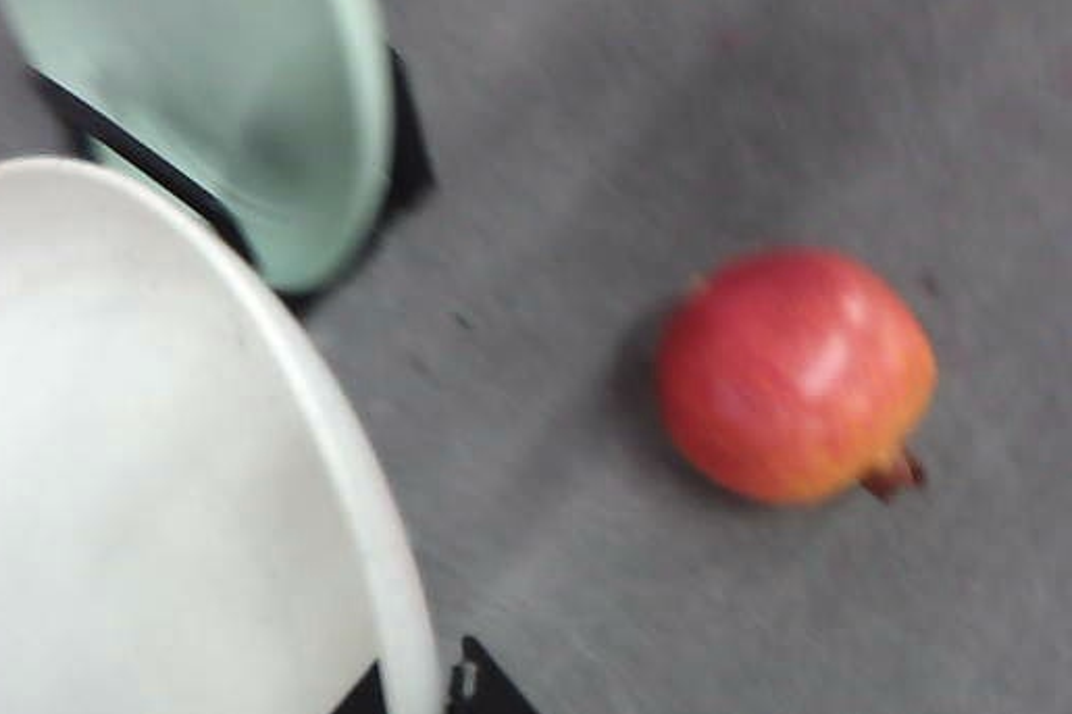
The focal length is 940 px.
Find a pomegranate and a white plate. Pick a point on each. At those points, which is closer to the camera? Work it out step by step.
Pomegranate: pixel (796, 371), depth ~ 26.8 cm
White plate: pixel (88, 558), depth ~ 18.1 cm
Depths: 18.1 < 26.8
Closer: white plate
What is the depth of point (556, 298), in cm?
36.5
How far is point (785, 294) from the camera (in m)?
0.275
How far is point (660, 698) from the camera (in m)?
0.310
